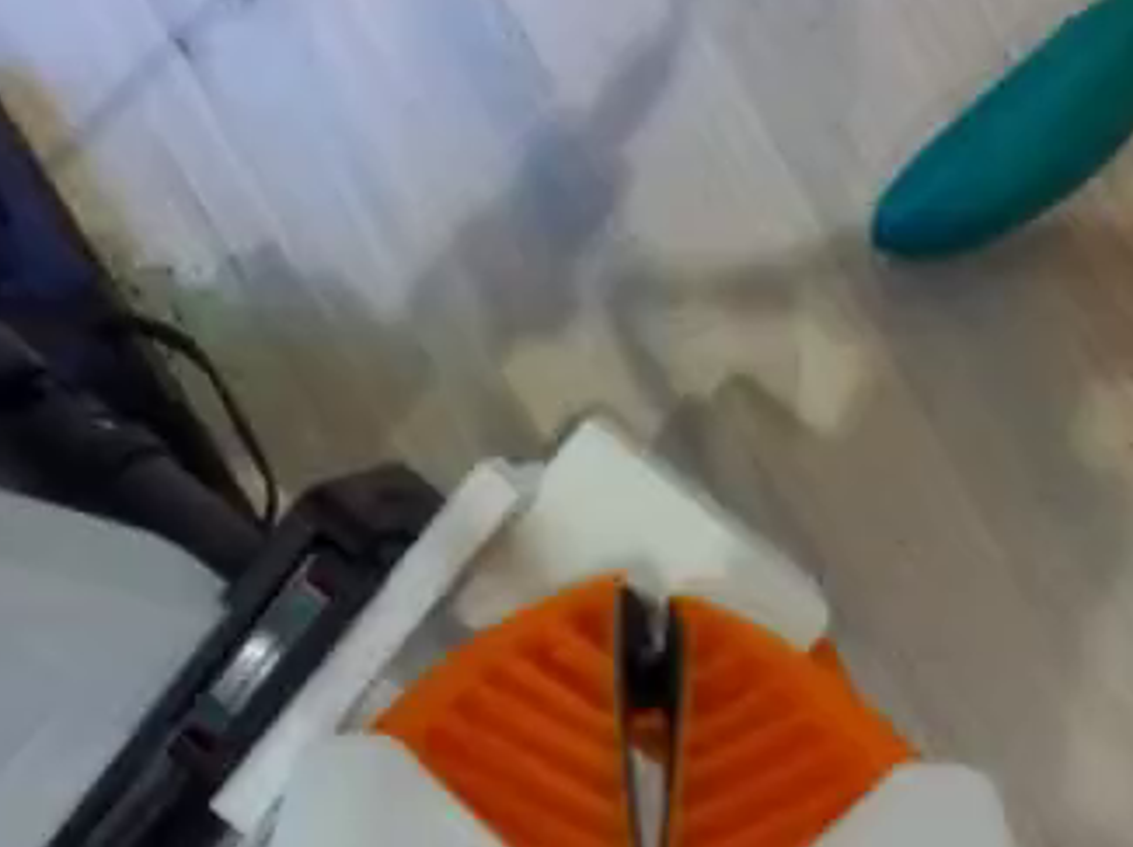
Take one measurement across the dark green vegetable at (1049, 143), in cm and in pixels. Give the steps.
Real size ~ 3.3 cm
Endpoints: (996, 82), (1084, 182)
Size in pixels = sqrt((1084 - 996)**2 + (182 - 82)**2) = 133 px
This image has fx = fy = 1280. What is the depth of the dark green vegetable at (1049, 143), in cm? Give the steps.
Distance from the camera = focal length * real size / size in pixels = 1280 * 3.3 / 133 = 31.8 cm
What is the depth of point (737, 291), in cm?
36.1
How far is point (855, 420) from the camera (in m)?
0.363
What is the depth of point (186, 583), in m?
0.188
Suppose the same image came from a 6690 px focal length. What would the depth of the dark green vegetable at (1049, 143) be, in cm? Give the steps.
Distance from the camera = focal length * real size / size in pixels = 6690 * 3.3 / 133 = 166.0 cm
